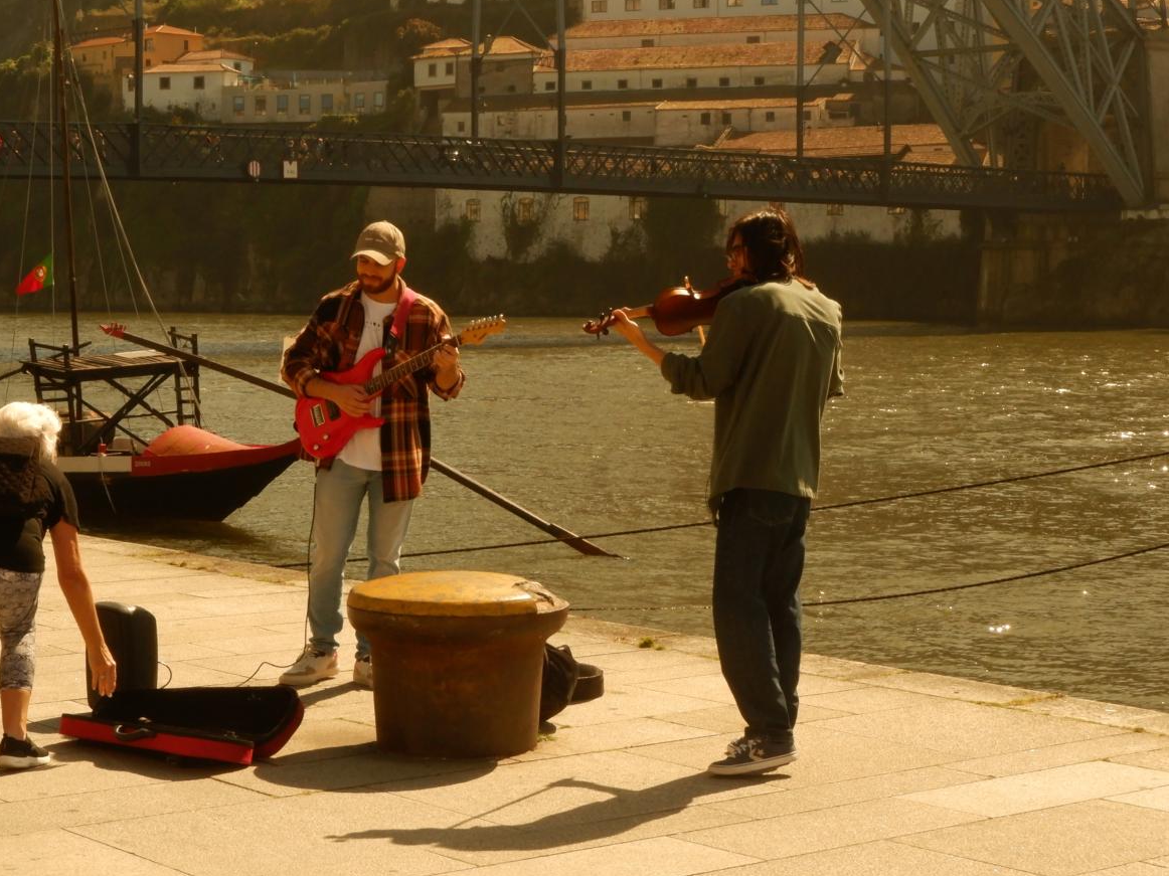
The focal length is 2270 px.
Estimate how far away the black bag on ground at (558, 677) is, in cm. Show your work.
Edges: (552, 645), (546, 721)
Physical size ≈ 23.5 cm
Size in pixels = √((552 − 546)² + (721 − 645)²) = 76 px
Distance = focal length × physical size / size in pixels = 2270 × 23.5 / 76 = 701.9 cm
